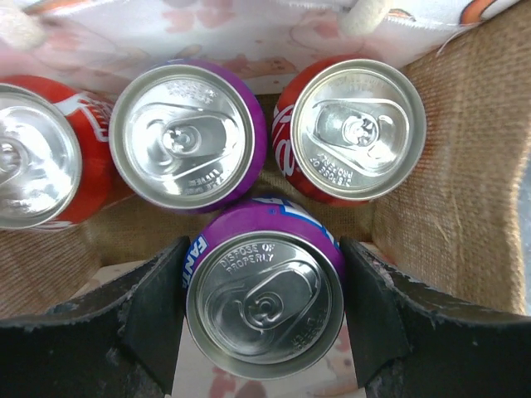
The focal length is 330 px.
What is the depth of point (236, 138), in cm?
12.4
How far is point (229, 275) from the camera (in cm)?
10.6
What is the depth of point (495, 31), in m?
0.099
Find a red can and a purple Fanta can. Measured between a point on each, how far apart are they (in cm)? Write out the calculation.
Red can: pixel (60, 177), depth ≈ 12.3 cm
Purple Fanta can: pixel (264, 271), depth ≈ 10.5 cm
Gap across the image ≈ 8.5 cm
Depth gap = 12.3 - 10.5 = 1.8 cm
Distance = sqrt(gap across the image^2 + depth gap^2) = sqrt(8.5^2 + 1.8^2) = 8.7 cm
